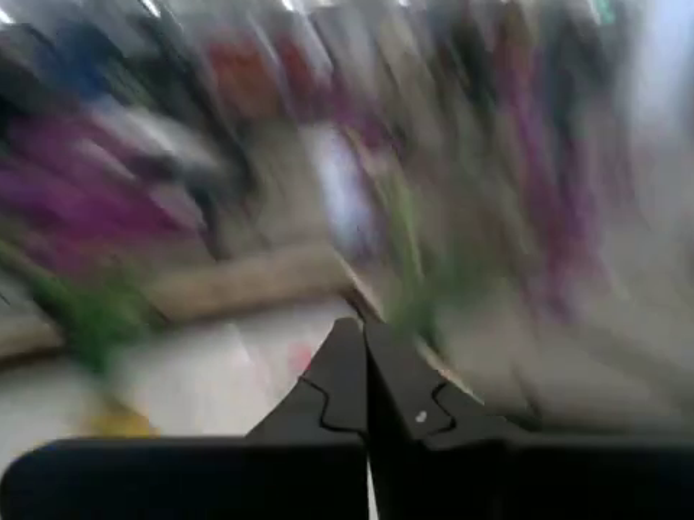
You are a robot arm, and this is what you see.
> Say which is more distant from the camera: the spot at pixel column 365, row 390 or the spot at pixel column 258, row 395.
spot at pixel column 258, row 395
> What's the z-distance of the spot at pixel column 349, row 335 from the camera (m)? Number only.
0.095
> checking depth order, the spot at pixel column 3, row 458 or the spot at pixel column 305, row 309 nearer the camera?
spot at pixel column 3, row 458
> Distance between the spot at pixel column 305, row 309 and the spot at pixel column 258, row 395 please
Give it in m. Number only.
0.215
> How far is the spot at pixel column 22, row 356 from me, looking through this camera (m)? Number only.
0.585
